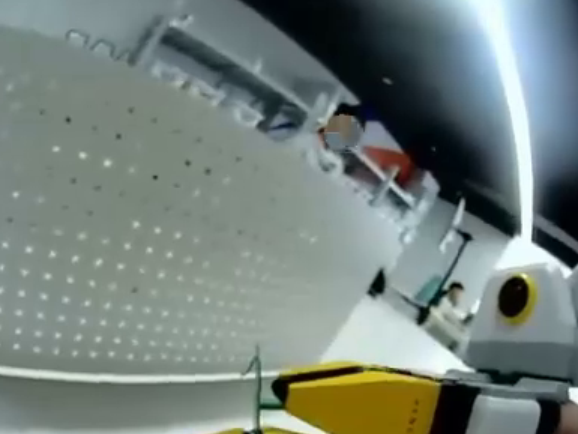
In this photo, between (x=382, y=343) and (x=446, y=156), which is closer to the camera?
(x=382, y=343)

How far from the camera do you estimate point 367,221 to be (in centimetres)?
55.1

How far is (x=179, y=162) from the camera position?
0.306 m

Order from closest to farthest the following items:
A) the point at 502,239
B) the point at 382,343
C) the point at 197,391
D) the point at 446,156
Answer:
the point at 197,391 < the point at 382,343 < the point at 446,156 < the point at 502,239

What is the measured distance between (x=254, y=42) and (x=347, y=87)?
4.236ft

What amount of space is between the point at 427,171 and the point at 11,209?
211.90 inches

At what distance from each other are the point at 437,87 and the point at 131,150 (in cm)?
320.8

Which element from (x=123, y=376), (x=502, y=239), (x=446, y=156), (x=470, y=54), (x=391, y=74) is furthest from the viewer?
(x=502, y=239)

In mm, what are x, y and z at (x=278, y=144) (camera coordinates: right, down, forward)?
(-11, -86, 372)

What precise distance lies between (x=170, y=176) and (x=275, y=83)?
250.0cm

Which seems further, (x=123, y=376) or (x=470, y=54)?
(x=470, y=54)

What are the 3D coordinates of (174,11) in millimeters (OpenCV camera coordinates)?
(-697, -1460, 1762)

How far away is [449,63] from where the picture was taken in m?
2.300

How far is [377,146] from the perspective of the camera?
167.21 inches

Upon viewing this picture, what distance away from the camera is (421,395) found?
0.260ft

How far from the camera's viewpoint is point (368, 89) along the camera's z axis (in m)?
3.455

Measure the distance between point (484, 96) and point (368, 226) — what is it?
2.779 metres

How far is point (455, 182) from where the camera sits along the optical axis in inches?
180.69

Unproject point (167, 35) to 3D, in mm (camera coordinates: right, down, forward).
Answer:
(-834, -1416, 2000)

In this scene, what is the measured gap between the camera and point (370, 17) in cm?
224.1

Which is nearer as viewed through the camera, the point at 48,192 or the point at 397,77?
the point at 48,192

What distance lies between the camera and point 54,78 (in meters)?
0.199

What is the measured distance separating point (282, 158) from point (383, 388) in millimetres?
328
